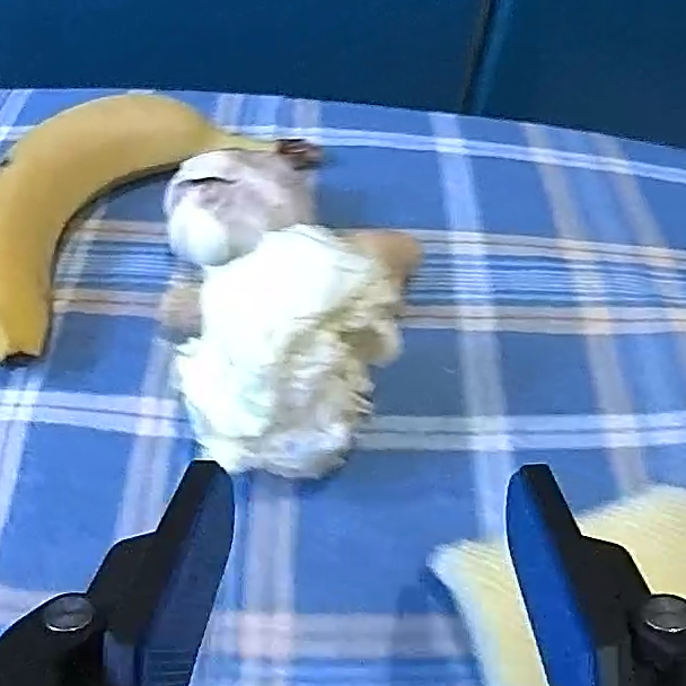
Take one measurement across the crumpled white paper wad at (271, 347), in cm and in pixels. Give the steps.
True size ~ 5.0 cm
Edge pixels: (201, 312), (369, 395)
Apparent size = sqrt((369 - 201)**2 + (395 - 312)**2) = 187 px
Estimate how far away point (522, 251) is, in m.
0.278
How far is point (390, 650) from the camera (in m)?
0.169
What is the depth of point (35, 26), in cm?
40.2
